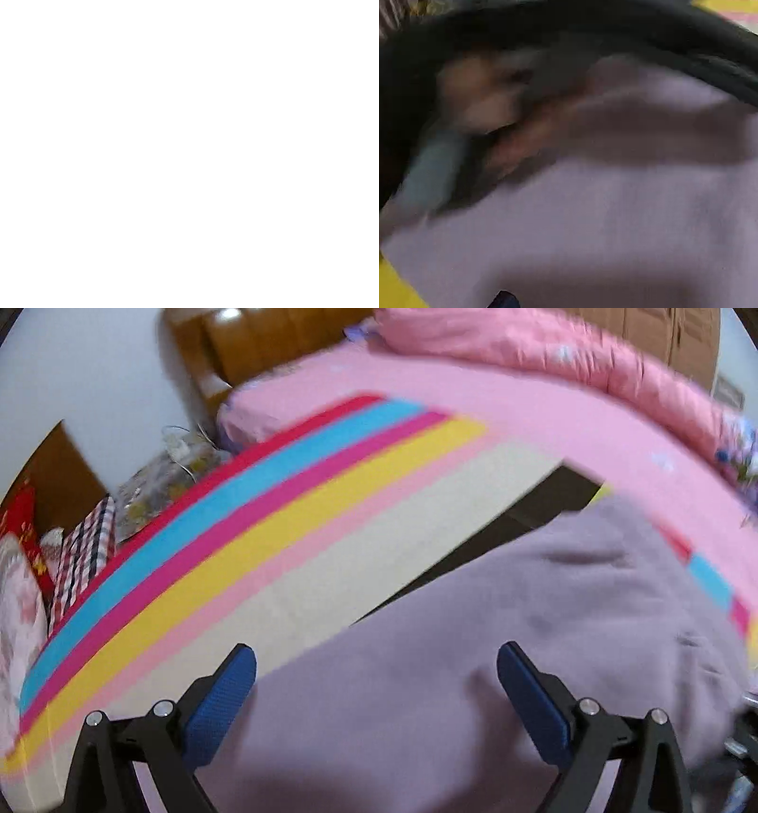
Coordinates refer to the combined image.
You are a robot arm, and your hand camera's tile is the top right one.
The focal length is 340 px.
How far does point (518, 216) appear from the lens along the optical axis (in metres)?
0.17

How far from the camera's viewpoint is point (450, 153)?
0.17m

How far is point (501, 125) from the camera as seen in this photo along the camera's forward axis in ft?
0.51

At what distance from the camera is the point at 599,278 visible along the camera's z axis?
0.12m

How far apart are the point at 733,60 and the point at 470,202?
0.16 meters

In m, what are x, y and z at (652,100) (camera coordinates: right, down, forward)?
(0.047, -0.032, 0.189)

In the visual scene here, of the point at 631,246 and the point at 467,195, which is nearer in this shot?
the point at 631,246

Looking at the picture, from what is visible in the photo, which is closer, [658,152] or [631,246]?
[631,246]

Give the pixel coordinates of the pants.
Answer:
(703, 225)

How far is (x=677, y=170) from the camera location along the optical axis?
144 mm

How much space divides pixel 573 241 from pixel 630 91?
0.10 metres

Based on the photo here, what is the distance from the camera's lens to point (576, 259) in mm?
136

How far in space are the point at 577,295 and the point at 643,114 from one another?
0.10 m

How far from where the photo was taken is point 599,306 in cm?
11.7

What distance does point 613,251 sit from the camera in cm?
13.0

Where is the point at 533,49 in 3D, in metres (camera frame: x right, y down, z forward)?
(-0.015, -0.041, 0.130)

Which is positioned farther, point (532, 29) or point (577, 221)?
point (577, 221)

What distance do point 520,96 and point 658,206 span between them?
0.08 meters
